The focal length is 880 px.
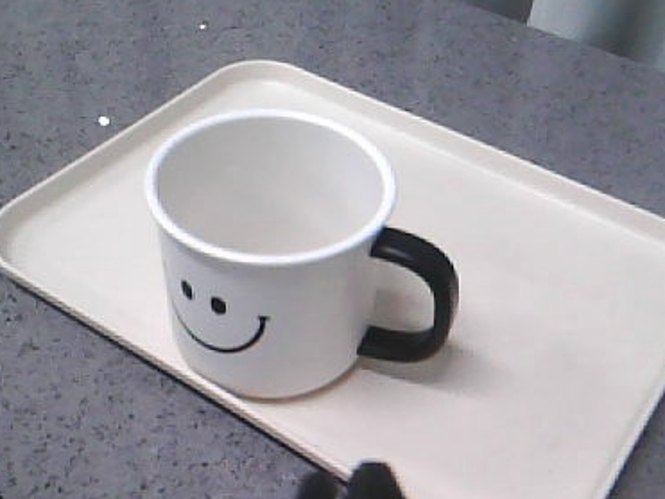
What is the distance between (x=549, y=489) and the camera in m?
0.339

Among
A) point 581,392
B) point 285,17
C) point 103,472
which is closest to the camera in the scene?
point 103,472

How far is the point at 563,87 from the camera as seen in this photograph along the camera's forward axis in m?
0.559

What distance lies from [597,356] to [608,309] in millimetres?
31

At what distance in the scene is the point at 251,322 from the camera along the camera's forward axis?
12.75 inches

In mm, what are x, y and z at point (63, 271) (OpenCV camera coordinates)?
(-126, 11, 416)

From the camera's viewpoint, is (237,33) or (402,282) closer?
(402,282)

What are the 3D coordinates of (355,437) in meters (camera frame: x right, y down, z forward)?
(0.009, 0.076, 0.352)

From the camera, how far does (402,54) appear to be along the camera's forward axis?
1.903 feet

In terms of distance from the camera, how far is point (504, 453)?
35.1 cm

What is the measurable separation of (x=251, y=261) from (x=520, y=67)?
0.334 meters

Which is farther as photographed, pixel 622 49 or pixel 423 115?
pixel 622 49

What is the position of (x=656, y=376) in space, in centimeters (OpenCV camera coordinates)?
(14.0, 5.5, 37.9)

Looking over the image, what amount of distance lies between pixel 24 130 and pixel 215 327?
234 millimetres

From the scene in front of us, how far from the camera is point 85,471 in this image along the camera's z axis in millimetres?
340

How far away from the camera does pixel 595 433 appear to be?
359 millimetres

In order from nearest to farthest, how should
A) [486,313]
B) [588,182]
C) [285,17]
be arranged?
[486,313]
[588,182]
[285,17]

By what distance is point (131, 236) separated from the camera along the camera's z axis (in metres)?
0.436

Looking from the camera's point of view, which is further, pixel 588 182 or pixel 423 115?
pixel 423 115

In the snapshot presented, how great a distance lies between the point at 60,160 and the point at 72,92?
66 mm

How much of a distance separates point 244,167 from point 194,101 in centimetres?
15.6

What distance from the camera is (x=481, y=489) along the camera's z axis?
0.338 meters

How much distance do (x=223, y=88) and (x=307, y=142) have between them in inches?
7.08
